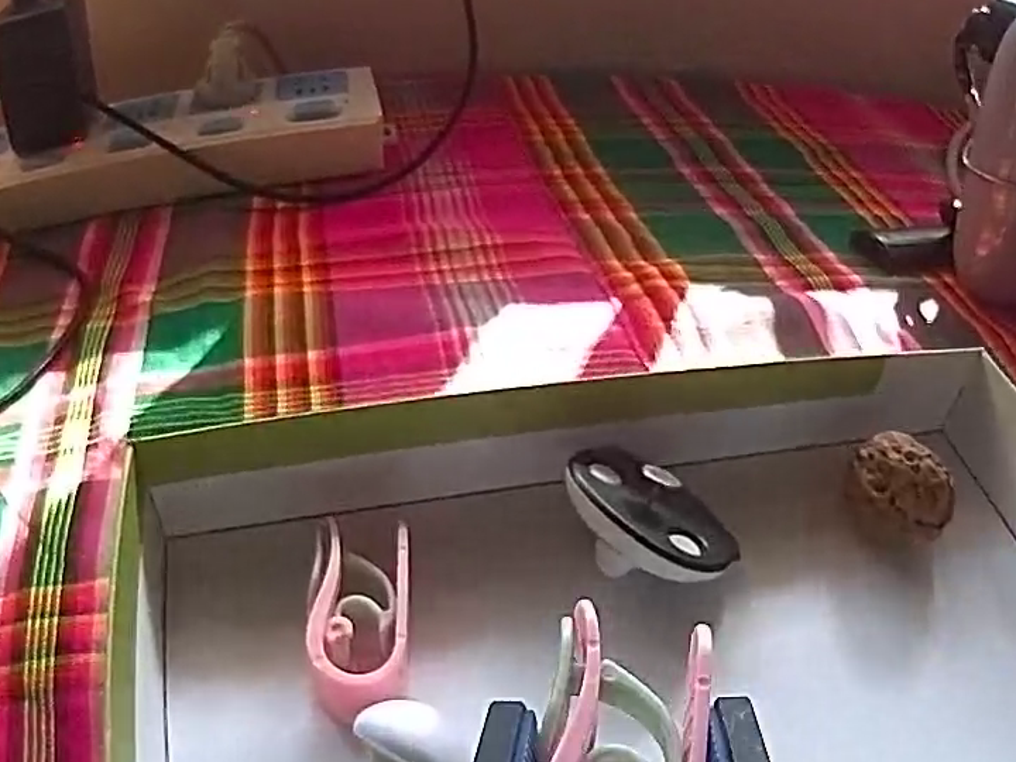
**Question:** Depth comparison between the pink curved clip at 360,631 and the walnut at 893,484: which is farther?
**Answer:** The walnut.

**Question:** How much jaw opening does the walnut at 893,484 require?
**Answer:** 2.9 cm.

